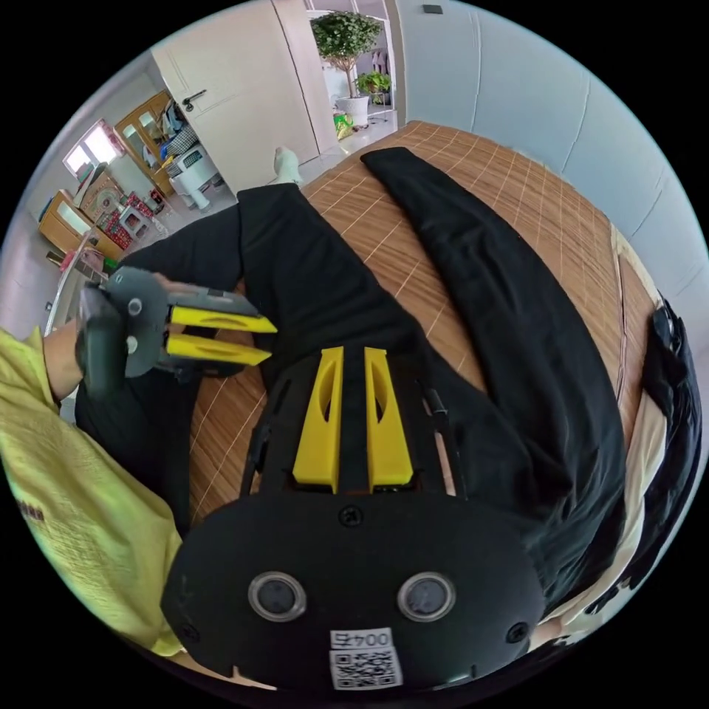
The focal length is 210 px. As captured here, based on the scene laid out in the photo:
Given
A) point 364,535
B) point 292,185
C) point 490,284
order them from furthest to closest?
point 292,185 > point 490,284 > point 364,535

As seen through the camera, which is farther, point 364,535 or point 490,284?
point 490,284

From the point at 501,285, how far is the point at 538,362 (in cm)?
10.9

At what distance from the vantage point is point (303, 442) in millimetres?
70

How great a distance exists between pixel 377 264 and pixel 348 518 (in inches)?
11.10

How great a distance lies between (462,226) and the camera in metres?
0.252

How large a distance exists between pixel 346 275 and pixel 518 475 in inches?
12.80

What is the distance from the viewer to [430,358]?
0.217m

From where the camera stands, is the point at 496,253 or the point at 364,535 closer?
the point at 364,535

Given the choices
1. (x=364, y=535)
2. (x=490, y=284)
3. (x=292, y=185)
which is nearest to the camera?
(x=364, y=535)

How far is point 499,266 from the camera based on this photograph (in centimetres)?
22.9

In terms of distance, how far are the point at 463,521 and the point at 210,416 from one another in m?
0.331

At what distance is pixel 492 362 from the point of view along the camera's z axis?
0.207 metres

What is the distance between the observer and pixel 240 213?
10.93 inches

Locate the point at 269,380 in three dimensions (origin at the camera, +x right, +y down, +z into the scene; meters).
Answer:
(-0.111, 0.023, 0.243)

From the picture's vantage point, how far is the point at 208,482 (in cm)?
23.7

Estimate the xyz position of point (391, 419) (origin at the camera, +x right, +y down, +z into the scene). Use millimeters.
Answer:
(13, 22, 78)

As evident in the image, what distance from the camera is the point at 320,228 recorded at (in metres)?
0.279

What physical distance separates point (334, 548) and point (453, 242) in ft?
1.080

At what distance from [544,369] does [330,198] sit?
1.453 feet

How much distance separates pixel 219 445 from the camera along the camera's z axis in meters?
0.247

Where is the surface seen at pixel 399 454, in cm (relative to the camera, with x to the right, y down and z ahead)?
(1.4, 3.1, 6.6)
